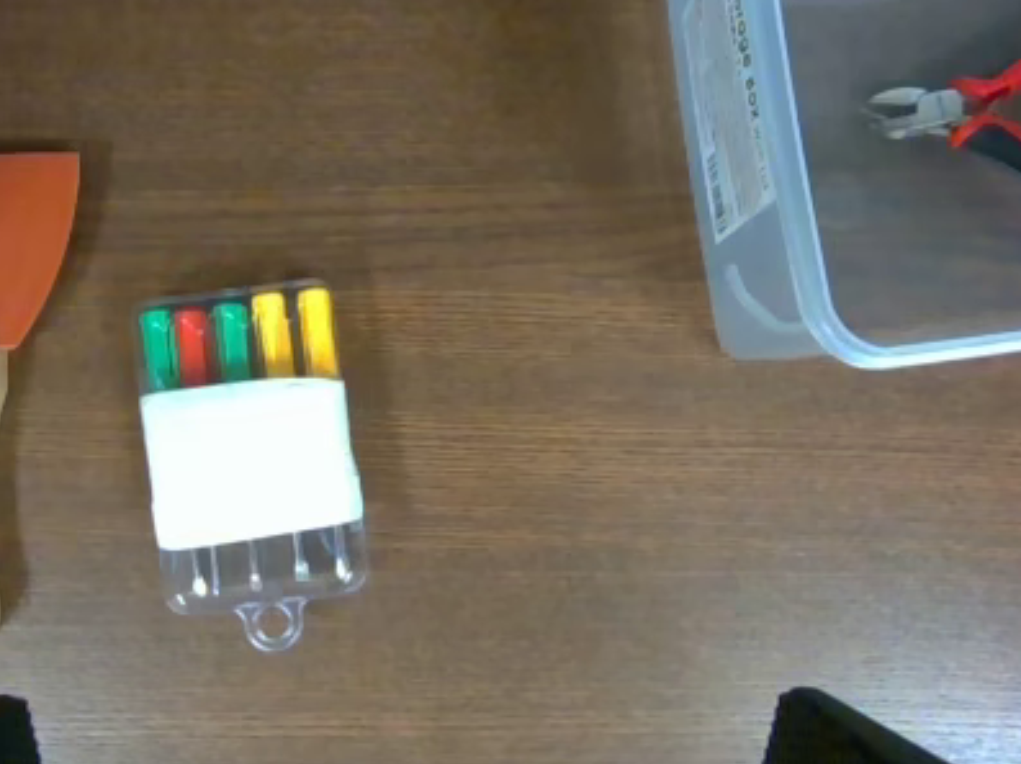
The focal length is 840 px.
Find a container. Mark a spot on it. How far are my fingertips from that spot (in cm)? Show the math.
Where the fingertips would meet: at (399, 738), depth: about 9.5 cm
Container: at (255, 479), depth: about 28.2 cm
Forward = object depth - fingertip depth = 28.2 - 9.5 = 18.7 cm
Right of the fingertips: about -5.0 cm
Down from the fingertips: about -2.1 cm
Distance = sqrt(forward^2 + right^2 + down^2) = sqrt(18.7^2 + (-5.0)^2 + (-2.1)^2) = 19.5 cm
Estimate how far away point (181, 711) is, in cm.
31.1
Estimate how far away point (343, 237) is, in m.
0.311
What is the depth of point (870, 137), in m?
0.308
